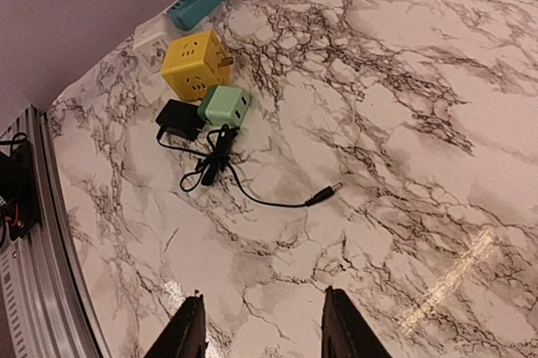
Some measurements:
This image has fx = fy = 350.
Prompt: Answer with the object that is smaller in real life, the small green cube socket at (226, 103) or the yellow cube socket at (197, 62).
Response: the small green cube socket

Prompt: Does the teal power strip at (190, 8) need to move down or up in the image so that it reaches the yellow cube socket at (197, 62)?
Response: down

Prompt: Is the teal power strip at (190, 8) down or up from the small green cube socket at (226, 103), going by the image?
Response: up

